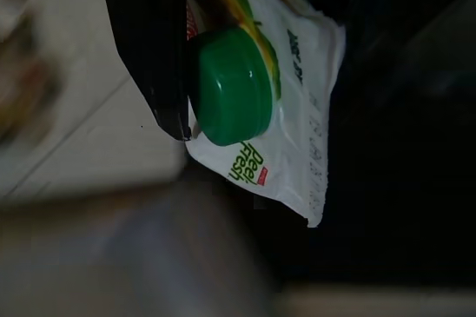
A gripper closing on the green cap needs an opening of about 0.7 inches.
From where the picture was taken, the green cap is about 2.8 inches away.
